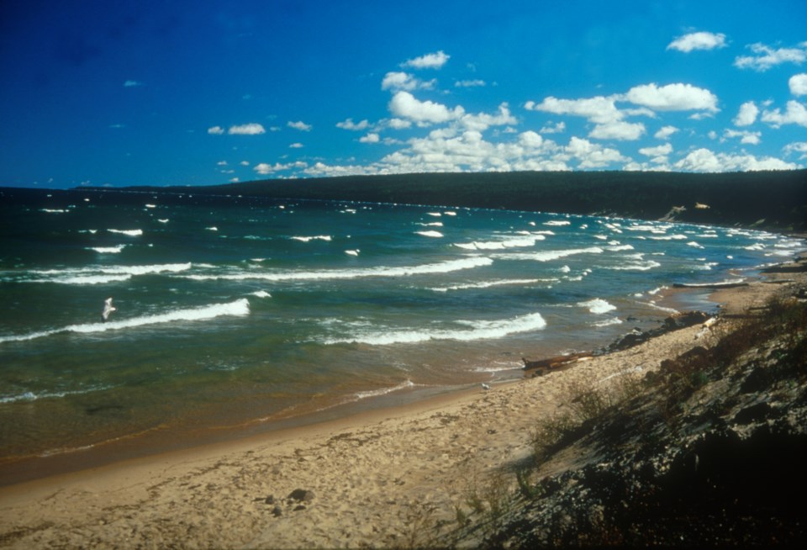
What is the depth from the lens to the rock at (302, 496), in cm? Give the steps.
Opposite edges: (287, 495), (314, 495)
Real span parallel to the image plane ≈ 35.8 cm
Apparent span = 314 − 287 = 27 px
Focal length ≈ 480 px
Distance = focal length × real span / apparent span = 480 × 35.8 / 27 = 636.4 cm
